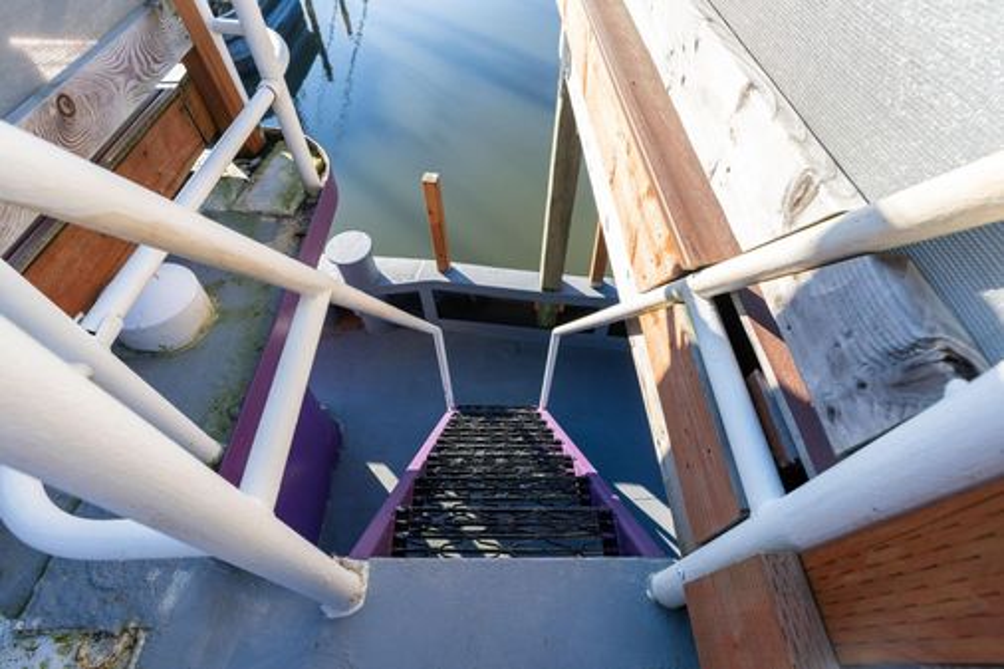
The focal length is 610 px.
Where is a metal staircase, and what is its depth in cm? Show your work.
Pixel: (502, 497)
Endpoints: (391, 493), (629, 513)
Size in the image = sqrt((629 - 391)^2 + (513 - 493)^2) = 239 px
Physical size: about 68.0 cm
Distance = focal length * physical size / size in the image = 610 * 68.0 / 239 = 173.6 cm
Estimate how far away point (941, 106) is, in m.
0.567
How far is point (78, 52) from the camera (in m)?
1.035
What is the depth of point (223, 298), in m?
1.445
